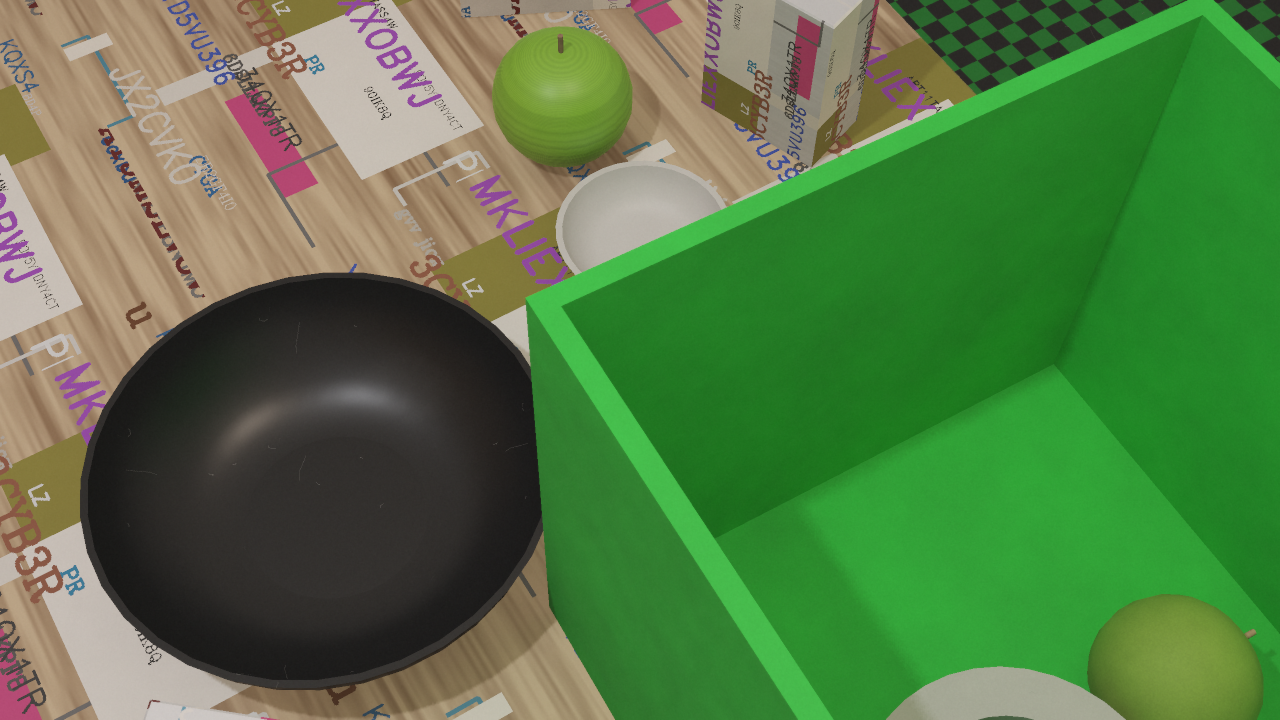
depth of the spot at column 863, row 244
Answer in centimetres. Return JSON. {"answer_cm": 54.1}
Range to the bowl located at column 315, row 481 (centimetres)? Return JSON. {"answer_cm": 68.4}
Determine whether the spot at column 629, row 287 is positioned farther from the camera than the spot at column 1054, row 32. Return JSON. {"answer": false}
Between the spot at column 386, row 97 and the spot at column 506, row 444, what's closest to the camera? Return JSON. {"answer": "spot at column 506, row 444"}
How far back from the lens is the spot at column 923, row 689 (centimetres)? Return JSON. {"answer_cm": 58.8}
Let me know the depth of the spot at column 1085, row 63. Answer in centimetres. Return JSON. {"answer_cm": 52.8}
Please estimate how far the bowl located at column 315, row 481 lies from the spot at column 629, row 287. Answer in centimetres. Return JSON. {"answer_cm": 25.2}
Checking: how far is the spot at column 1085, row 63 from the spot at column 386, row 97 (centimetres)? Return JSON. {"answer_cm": 39.2}
